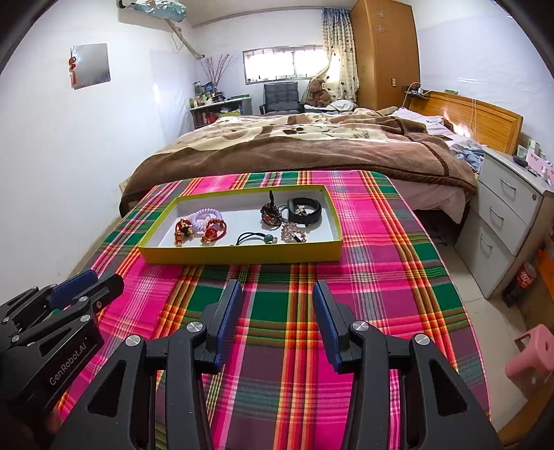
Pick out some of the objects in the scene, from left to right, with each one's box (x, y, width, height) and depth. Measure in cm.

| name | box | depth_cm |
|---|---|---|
| yellow-green shallow box | [138, 185, 205, 79] | 37.1 |
| red bracelet | [175, 219, 19, 27] | 31.5 |
| red bracelet | [201, 219, 26, 24] | 30.2 |
| black cord bracelet | [235, 232, 42, 13] | 28.4 |
| black office chair | [260, 81, 44, 34] | 241.3 |
| black wristband | [287, 197, 35, 28] | 32.8 |
| brown teddy bear | [306, 79, 25, 29] | 229.9 |

